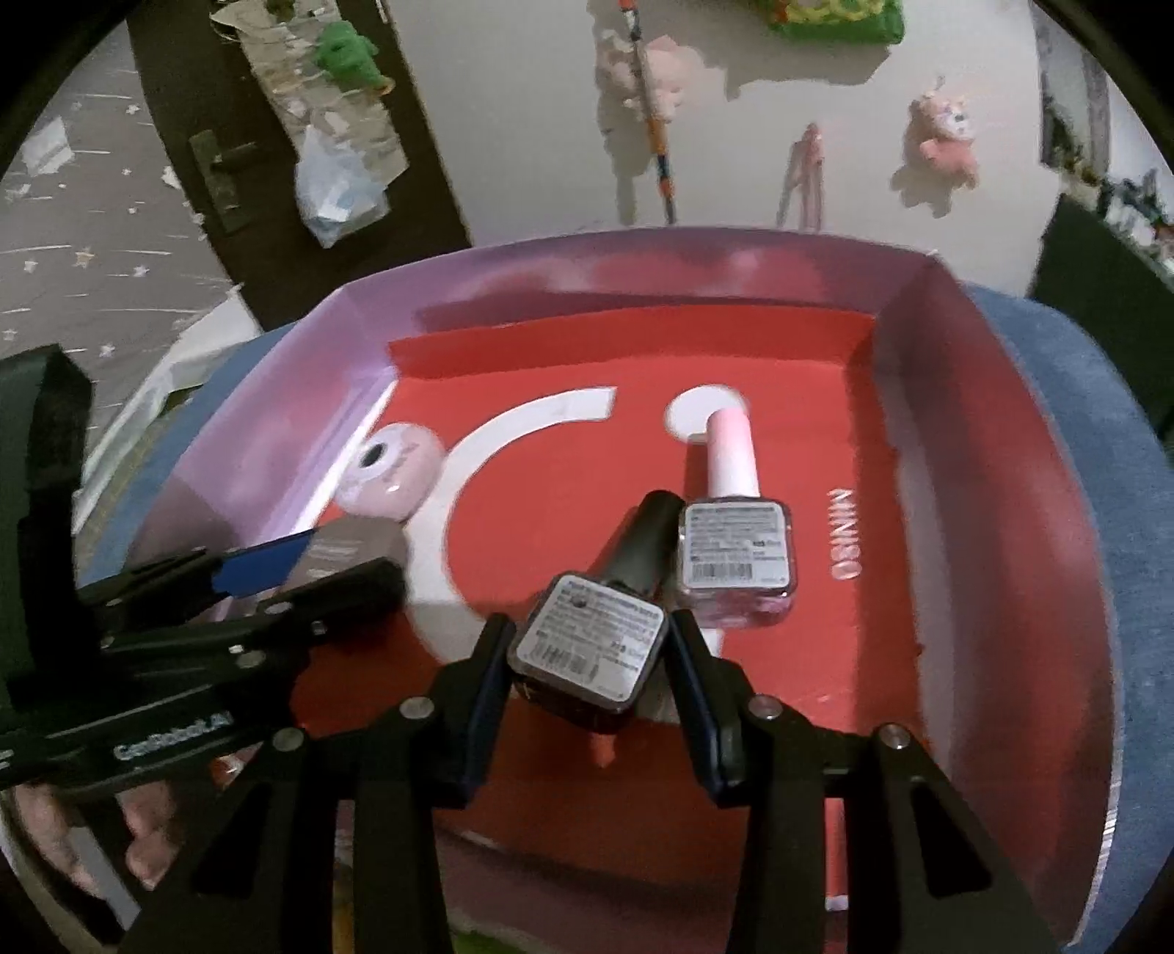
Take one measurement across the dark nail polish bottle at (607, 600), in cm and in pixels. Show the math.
Actual size: about 3.1 cm
Edges: (556, 576), (666, 628)
Apparent size = sqrt((666 - 556)^2 + (628 - 576)^2) = 122 px
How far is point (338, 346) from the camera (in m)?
0.232
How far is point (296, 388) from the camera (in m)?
0.211
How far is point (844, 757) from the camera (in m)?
0.063
